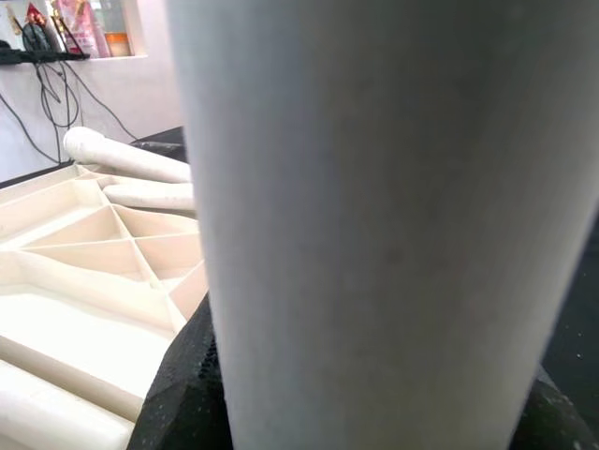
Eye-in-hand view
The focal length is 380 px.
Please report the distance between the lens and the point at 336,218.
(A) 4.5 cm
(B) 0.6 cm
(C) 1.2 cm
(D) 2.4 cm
A

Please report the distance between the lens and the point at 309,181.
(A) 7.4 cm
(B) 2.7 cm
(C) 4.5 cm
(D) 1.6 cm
C

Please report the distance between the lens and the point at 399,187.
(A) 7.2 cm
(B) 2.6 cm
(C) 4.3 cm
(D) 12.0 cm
C

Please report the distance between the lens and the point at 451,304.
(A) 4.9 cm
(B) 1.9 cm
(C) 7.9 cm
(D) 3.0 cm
A

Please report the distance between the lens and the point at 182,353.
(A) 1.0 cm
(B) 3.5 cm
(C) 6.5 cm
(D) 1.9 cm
C

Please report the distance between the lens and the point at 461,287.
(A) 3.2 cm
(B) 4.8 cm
B

